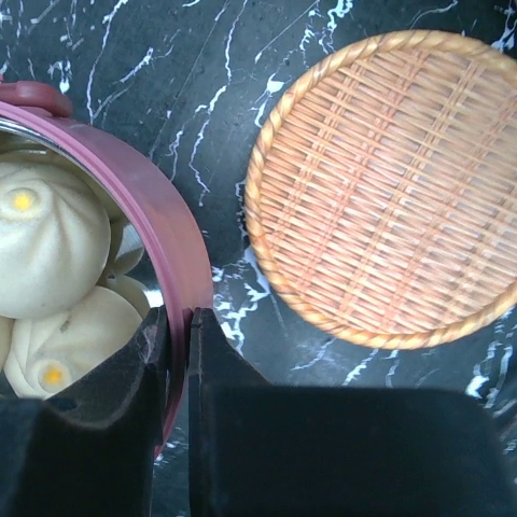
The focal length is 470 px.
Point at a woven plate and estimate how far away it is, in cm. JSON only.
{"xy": [408, 182], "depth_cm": 27.3}
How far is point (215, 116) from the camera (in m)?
0.29
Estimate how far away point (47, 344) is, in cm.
15.8
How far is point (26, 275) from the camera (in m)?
0.14
